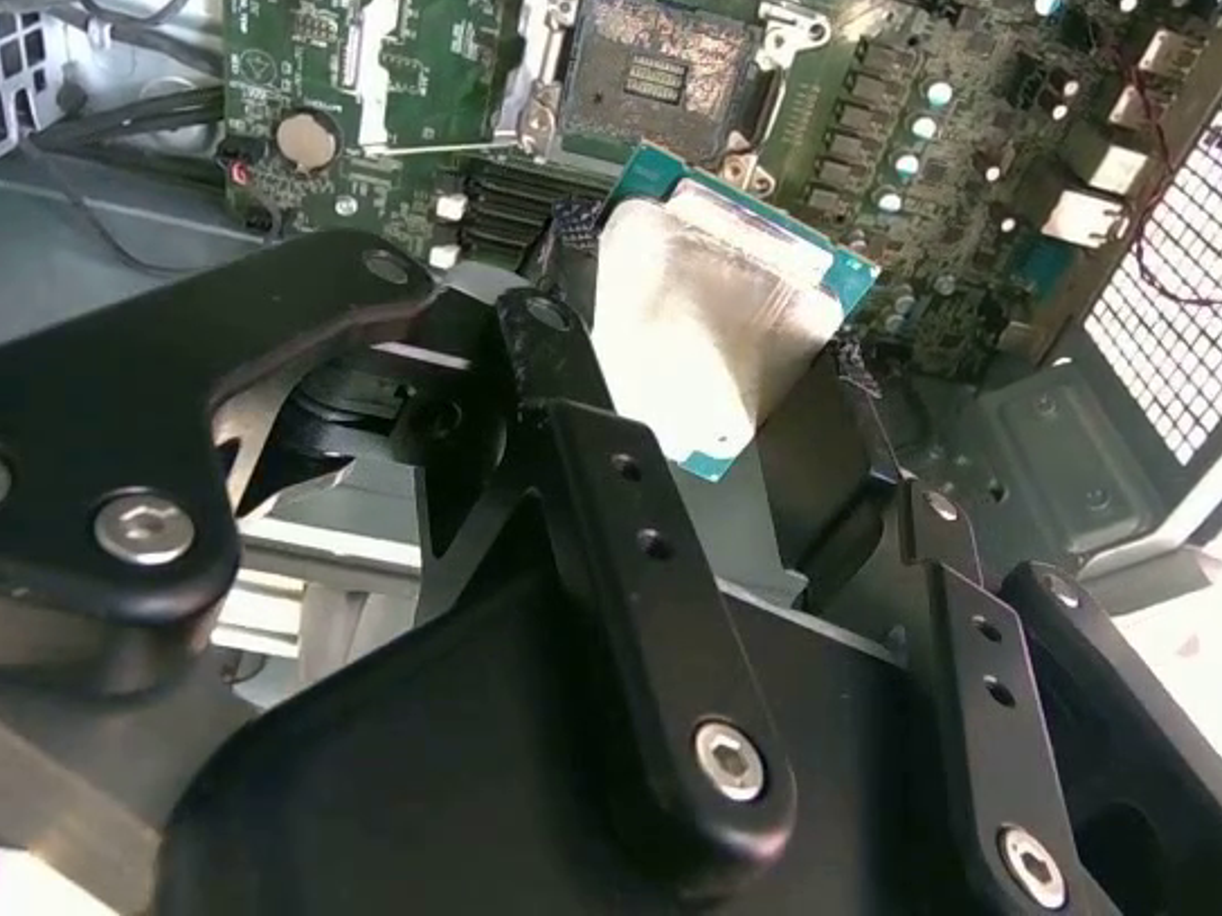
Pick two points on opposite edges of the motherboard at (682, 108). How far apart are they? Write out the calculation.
Actual span ≈ 30.1 cm
Opposite edges: (228, 108), (1126, 108)
Span in the image = 1126 - 228 = 898 px
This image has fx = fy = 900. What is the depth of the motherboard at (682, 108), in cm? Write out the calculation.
Depth = focal length · actual span / span in the image = 900 · 30.1 / 898 = 30.2 cm
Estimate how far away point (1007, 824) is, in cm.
6.8
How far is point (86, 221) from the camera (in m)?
0.314
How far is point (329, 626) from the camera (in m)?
0.433
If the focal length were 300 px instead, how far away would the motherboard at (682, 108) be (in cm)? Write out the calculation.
Depth = focal length · actual span / span in the image = 300 · 30.1 / 898 = 10.1 cm
